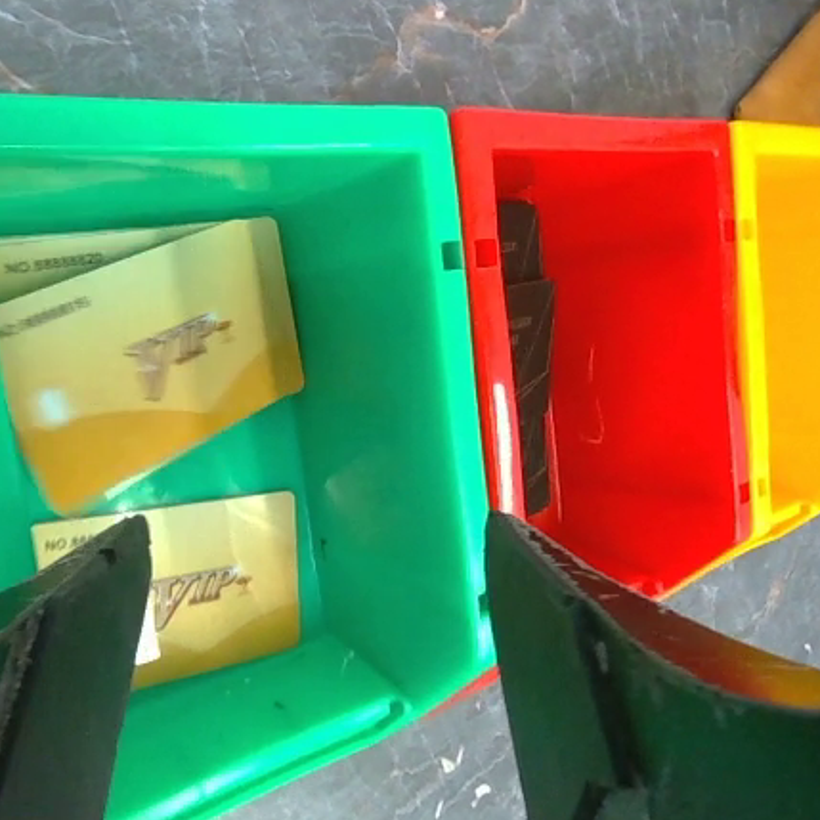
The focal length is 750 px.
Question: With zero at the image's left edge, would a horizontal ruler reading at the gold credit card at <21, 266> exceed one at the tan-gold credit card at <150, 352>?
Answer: no

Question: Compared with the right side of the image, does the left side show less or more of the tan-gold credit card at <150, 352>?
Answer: more

